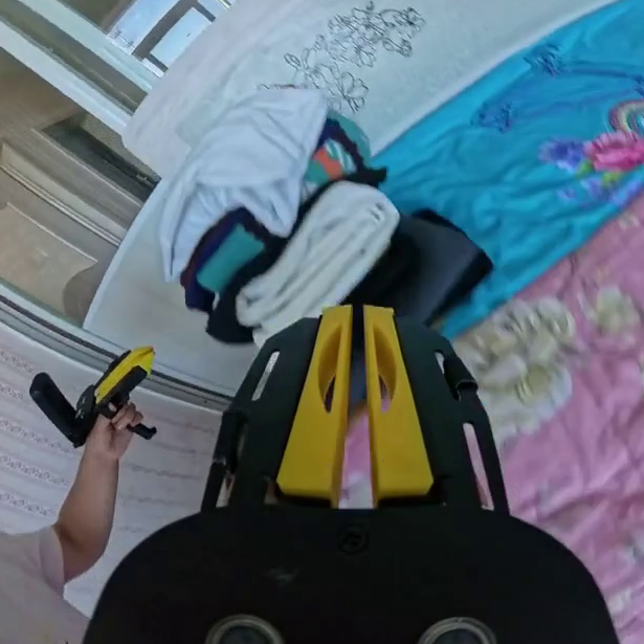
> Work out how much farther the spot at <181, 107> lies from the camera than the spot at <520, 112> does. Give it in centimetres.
17.4 centimeters
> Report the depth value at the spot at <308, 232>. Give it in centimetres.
47.6 centimeters
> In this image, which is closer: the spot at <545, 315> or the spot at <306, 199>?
the spot at <545, 315>
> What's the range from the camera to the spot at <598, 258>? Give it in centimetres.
29.7 centimeters
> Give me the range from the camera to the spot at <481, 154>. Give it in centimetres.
51.5 centimeters
